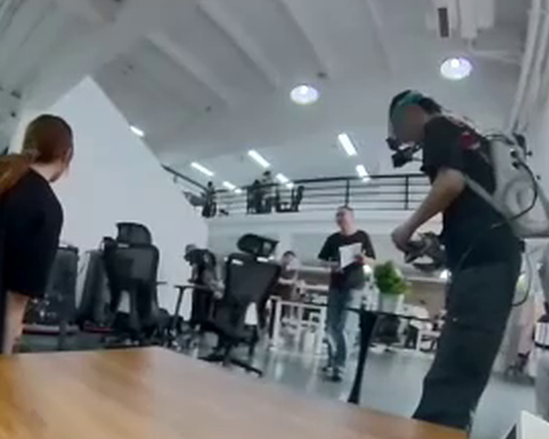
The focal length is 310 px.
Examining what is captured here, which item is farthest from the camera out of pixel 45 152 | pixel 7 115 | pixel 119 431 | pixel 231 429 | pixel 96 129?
pixel 96 129

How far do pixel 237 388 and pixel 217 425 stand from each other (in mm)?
254

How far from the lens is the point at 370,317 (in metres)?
1.759

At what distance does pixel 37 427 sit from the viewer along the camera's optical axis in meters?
0.276

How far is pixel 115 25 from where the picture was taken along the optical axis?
6.217 ft

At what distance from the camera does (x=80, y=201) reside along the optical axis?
3.348 m

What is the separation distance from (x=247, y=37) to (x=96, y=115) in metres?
3.814

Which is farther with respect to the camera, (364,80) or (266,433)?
(364,80)

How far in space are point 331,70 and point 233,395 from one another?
7459 mm

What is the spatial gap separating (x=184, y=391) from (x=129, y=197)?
14.179ft

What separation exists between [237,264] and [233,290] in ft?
0.694

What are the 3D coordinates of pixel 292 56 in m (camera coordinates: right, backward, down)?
(0.509, -6.783, -3.531)

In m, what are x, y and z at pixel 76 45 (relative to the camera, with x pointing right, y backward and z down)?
(-1.465, -2.111, -1.510)

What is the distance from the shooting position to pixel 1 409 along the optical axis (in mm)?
283

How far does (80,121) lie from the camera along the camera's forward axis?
3.502m

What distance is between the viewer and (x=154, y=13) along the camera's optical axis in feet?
5.925

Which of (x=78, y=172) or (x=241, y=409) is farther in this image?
(x=78, y=172)

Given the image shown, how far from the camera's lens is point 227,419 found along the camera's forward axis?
485 millimetres

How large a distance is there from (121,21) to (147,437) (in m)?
2.440

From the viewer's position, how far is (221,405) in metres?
0.552

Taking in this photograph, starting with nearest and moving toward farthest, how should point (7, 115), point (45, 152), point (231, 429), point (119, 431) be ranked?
point (119, 431)
point (231, 429)
point (45, 152)
point (7, 115)

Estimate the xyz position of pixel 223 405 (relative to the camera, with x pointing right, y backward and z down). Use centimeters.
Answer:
(-9.0, -55.4, 38.1)

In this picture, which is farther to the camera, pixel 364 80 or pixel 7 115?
pixel 364 80
